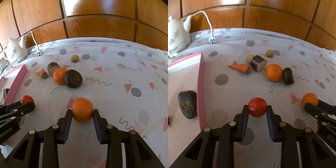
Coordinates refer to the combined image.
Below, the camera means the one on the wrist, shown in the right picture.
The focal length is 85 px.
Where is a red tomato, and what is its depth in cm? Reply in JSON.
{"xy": [257, 107], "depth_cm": 10.8}
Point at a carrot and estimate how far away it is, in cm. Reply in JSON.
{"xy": [239, 68], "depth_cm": 18.7}
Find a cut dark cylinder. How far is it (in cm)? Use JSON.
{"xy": [258, 63], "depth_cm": 18.5}
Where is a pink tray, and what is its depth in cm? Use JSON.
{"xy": [201, 77], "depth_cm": 14.7}
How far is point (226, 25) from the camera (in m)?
0.329
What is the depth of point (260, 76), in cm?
19.8
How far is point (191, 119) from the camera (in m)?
0.105
